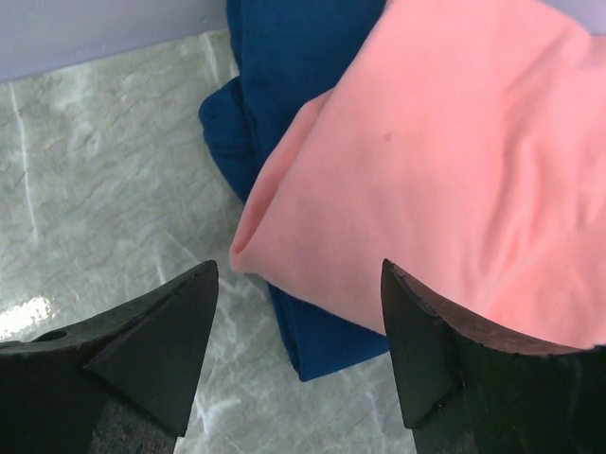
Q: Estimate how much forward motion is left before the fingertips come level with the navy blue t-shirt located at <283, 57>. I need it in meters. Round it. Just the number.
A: 0.11
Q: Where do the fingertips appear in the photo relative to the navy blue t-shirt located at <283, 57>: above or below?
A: below
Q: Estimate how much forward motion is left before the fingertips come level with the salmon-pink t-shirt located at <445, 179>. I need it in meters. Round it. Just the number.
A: 0.07
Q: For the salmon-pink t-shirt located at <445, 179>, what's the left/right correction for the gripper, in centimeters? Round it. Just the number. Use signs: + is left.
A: -8
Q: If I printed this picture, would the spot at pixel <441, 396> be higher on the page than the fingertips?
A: no
